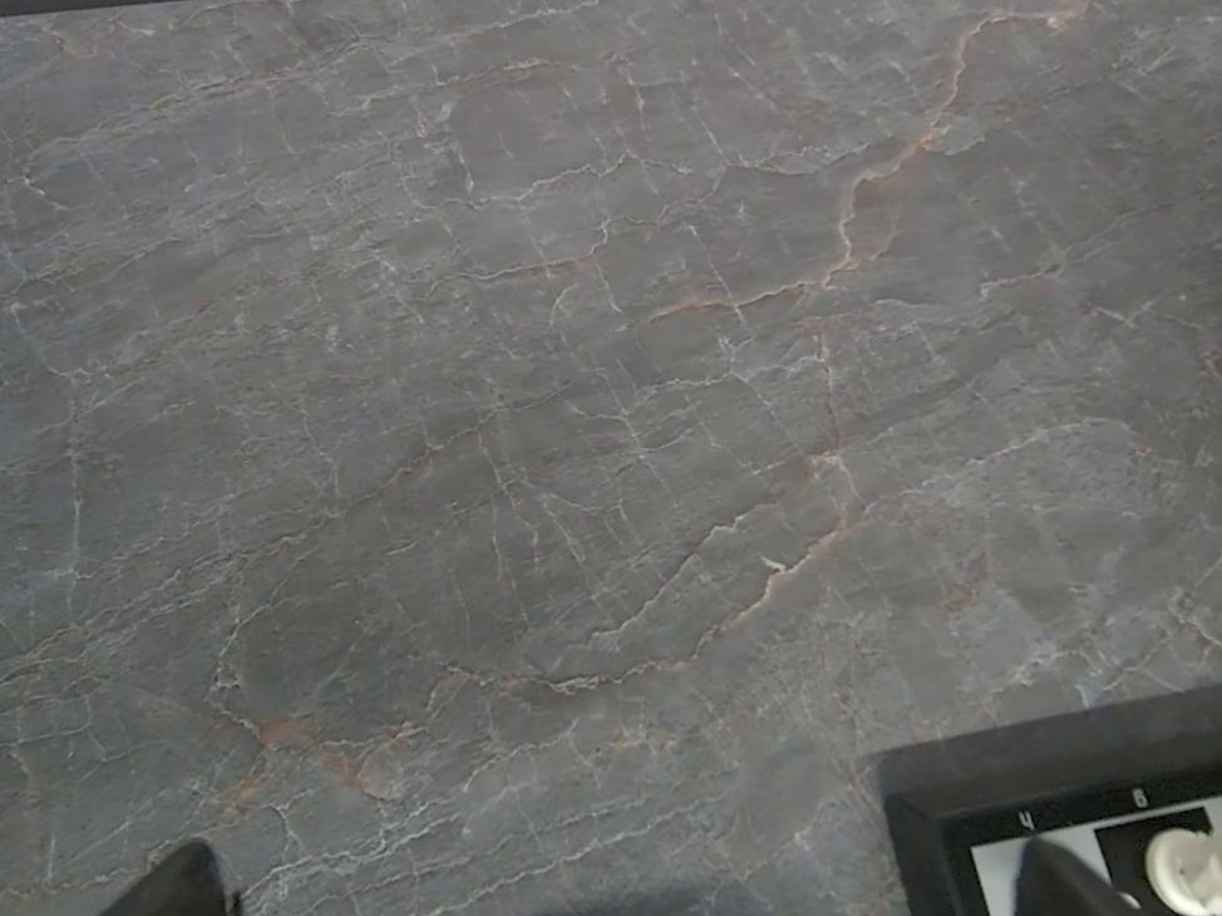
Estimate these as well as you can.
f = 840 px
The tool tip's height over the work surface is 14.6 centimeters.
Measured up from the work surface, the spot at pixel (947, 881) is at 1.8 centimeters.
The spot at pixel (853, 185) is 0.0 centimeters above the work surface.
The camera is 25.3 centimeters above the work surface.
